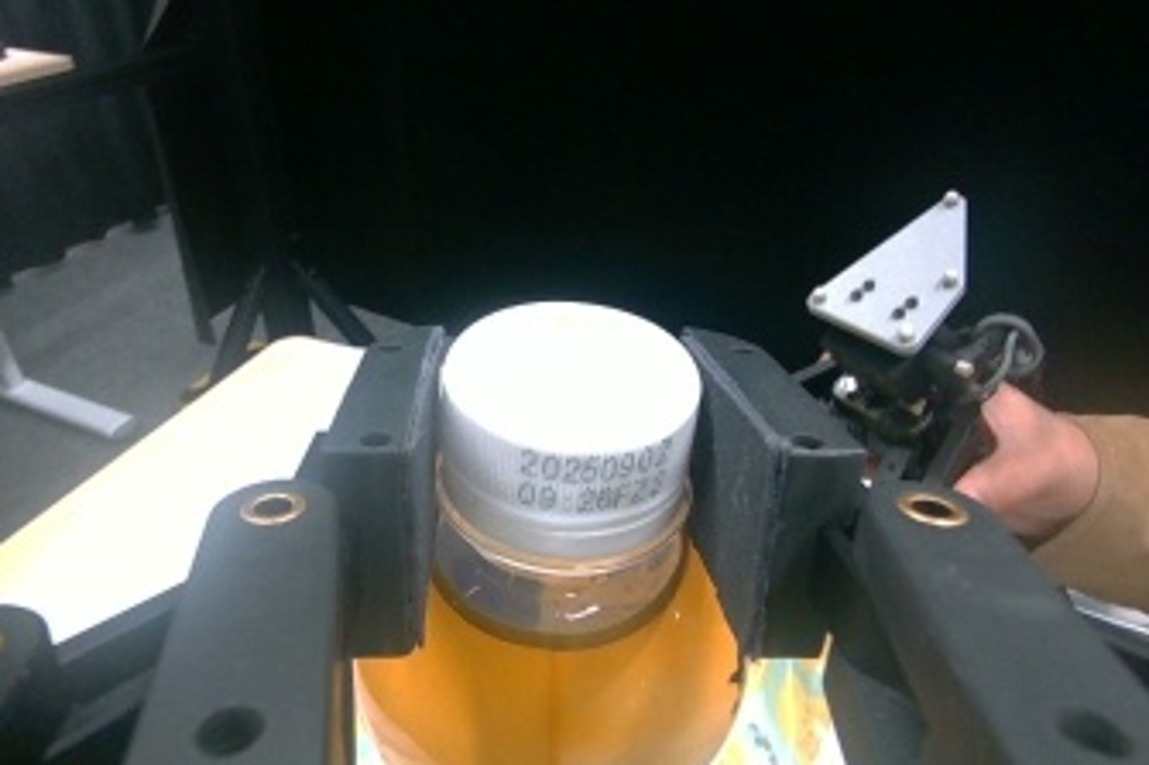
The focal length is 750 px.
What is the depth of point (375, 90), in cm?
133.4
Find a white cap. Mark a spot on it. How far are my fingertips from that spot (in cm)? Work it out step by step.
Where the fingertips would meet: pixel (544, 379), depth ~ 10.8 cm
White cap: pixel (567, 382), depth ~ 9.2 cm
Ahead = object depth - fingertip depth = 9.2 - 10.8 = -1.6 cm
Right of the fingertips ~ 0.2 cm
Down from the fingertips ~ 0.1 cm
Distance = sqrt(ahead**2 + right**2 + down**2) = sqrt((-1.6)**2 + 0.2**2 + 0.1**2) = 1.6 cm
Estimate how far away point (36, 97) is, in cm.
106.4
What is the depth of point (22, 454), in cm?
153.9
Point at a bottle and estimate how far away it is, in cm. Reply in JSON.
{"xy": [553, 711], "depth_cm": 9.3}
